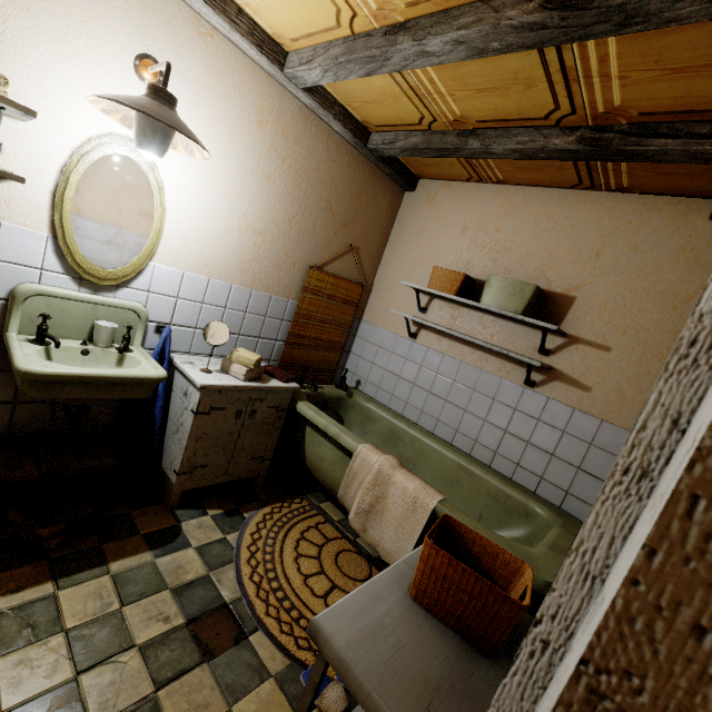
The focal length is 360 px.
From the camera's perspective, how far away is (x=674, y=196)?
7.30 feet

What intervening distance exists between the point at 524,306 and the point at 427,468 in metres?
1.48

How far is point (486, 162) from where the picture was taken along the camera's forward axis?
8.71ft

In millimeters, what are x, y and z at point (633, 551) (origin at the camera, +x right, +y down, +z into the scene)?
(326, 230, 419)

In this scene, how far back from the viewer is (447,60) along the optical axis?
5.26ft

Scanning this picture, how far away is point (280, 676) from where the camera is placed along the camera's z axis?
1590 millimetres

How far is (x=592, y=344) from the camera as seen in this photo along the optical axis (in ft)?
7.99

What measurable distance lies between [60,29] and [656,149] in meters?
2.77

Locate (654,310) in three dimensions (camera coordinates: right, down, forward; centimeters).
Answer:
(188, -28, 224)

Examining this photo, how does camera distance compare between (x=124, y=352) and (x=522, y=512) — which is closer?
(x=124, y=352)

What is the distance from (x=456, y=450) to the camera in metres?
2.91

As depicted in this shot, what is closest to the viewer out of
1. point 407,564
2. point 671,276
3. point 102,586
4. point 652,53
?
point 407,564

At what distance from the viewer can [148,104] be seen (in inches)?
60.9

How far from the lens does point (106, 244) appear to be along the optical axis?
6.34 feet

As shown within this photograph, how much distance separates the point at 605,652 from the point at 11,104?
86.8 inches

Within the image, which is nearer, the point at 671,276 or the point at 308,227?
the point at 671,276

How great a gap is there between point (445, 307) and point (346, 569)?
7.12 feet

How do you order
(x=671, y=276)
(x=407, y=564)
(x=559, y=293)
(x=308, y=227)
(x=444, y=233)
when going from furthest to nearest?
(x=444, y=233)
(x=308, y=227)
(x=559, y=293)
(x=671, y=276)
(x=407, y=564)

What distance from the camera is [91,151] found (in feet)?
5.73

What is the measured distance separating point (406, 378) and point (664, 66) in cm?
247

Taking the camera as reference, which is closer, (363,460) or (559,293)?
(363,460)

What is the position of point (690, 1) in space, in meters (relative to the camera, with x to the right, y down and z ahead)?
(0.97, -1.03, 1.04)

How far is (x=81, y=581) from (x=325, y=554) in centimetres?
133
